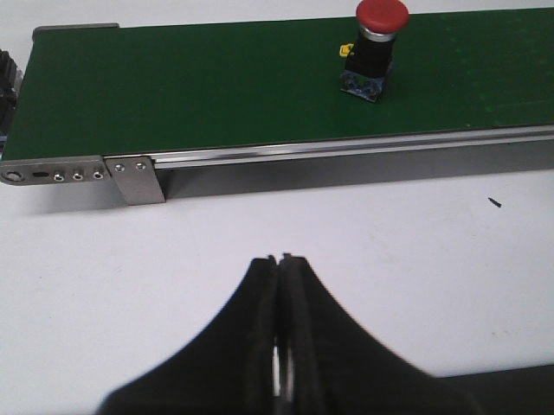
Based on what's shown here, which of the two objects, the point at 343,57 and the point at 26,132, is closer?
the point at 26,132

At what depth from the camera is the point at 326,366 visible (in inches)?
2.66

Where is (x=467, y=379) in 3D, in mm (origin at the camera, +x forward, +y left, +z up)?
(311, -138, -140)

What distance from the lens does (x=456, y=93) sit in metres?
0.368

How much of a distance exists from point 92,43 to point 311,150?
0.737 feet

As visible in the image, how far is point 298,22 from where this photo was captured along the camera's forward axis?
1.358 ft

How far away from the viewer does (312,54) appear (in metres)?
0.390

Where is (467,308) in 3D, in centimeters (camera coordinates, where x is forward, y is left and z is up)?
(33.9, -15.1, -9.5)

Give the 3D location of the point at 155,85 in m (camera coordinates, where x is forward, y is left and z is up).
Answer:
(0.363, 0.104, 0.088)

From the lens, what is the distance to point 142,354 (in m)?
0.314

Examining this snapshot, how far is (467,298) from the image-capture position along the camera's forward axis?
0.344 metres

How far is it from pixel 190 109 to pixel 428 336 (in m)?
0.259

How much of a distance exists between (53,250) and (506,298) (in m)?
0.372

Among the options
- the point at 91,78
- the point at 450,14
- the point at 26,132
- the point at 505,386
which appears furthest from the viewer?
the point at 450,14

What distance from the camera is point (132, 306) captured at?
0.331 metres

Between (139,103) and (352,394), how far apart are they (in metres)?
0.332

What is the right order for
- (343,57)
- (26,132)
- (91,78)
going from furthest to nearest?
1. (343,57)
2. (91,78)
3. (26,132)

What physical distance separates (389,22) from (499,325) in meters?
0.245

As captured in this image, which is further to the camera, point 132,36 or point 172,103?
point 132,36

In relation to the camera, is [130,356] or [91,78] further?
[91,78]

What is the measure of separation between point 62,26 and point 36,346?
0.918 feet

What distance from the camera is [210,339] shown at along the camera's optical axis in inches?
3.01

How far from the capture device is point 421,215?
0.384 meters
